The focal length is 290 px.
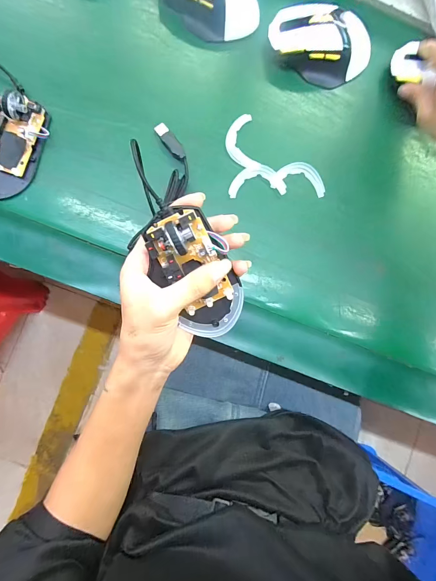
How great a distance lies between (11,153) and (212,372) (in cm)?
33.7

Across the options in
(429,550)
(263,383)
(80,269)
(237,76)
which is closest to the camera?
(80,269)

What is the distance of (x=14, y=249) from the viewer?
296 millimetres

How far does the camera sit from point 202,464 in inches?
11.87

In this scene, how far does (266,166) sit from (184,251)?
18.8 cm

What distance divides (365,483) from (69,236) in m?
0.461

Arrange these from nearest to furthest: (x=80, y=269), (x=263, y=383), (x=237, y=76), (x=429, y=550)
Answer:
(x=80, y=269) < (x=237, y=76) < (x=263, y=383) < (x=429, y=550)

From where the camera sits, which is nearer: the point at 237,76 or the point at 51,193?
the point at 51,193

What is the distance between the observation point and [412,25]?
1.180 feet

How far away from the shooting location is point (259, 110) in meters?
0.340

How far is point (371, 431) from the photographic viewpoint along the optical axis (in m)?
1.173

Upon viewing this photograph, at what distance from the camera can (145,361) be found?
232mm

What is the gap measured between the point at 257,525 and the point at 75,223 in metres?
0.339

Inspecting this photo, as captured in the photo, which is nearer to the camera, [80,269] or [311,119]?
[80,269]

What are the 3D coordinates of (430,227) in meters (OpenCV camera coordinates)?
(0.258, -0.077, 0.360)

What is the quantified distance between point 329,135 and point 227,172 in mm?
130

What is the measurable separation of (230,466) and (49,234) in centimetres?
30.9

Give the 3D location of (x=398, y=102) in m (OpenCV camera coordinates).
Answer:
(0.211, -0.220, 0.347)

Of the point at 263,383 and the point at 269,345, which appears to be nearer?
the point at 269,345

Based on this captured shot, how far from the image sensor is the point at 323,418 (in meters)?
0.409

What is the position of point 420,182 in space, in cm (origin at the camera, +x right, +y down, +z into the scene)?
(24.5, -13.1, 35.9)

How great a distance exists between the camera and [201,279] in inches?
8.69

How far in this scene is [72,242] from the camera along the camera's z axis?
1.015ft
